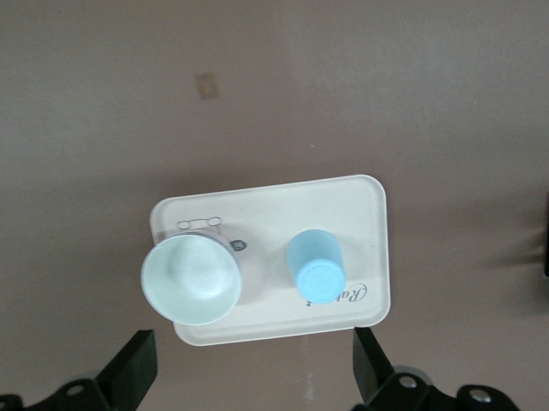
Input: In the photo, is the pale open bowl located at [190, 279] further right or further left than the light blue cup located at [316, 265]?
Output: left
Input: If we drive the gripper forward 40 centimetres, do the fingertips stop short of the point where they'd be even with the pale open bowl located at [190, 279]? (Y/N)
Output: N.
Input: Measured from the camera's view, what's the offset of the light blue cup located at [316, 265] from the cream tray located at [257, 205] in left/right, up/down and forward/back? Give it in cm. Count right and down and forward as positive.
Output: [+6.8, +6.6, -7.2]
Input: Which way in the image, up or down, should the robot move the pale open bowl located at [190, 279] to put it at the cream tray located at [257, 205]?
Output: up
